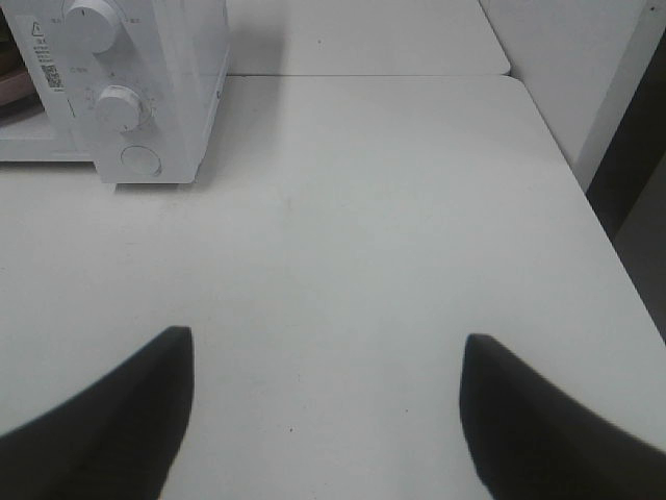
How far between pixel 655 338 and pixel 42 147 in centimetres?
58.2

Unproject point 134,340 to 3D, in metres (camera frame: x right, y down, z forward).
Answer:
(-0.158, 0.086, 0.416)

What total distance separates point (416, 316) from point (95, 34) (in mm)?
335

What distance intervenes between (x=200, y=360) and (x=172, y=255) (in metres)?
0.118

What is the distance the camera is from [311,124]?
62.9cm

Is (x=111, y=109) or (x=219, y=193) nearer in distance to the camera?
(x=111, y=109)

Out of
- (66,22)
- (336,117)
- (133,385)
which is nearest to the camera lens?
(133,385)

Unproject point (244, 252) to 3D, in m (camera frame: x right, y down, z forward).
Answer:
(-0.083, 0.020, 0.483)

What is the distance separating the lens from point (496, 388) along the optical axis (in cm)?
10.5

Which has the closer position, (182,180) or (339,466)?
(339,466)

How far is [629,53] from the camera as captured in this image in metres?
0.480

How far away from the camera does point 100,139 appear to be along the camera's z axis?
1.595 feet

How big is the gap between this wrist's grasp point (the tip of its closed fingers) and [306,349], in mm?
297

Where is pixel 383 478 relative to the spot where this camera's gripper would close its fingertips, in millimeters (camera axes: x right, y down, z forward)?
(33, 130, 223)

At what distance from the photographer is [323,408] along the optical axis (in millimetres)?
376

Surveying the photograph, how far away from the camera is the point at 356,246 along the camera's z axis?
488 millimetres

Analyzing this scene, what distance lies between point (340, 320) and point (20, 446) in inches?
14.58

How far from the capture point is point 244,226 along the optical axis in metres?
0.506

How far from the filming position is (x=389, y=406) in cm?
37.7

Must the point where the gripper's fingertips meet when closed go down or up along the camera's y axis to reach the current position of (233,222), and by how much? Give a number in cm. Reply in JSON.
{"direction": "up", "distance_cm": 4.0}

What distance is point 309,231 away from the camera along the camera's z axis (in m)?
0.501

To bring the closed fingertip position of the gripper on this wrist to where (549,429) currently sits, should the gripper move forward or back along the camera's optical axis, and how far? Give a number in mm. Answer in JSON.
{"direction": "back", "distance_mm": 33}

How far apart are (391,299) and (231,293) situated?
0.453ft

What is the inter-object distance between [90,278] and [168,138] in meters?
0.144

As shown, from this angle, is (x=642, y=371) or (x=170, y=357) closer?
(x=170, y=357)

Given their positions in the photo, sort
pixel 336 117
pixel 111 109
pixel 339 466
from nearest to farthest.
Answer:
pixel 339 466 → pixel 111 109 → pixel 336 117

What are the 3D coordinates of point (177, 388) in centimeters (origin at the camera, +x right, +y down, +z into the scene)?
(-3.0, 3.0, 10.1)
